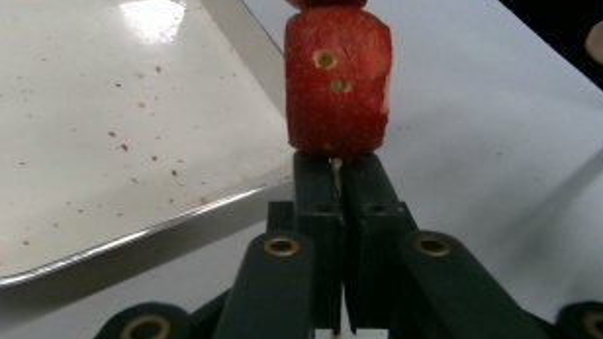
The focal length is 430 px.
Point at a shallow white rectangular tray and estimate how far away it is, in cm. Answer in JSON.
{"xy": [79, 120], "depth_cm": 15.2}
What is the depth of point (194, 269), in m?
0.139
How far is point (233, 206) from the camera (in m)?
0.159
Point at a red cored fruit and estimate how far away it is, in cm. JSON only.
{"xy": [337, 40], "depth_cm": 8.1}
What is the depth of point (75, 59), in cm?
16.7
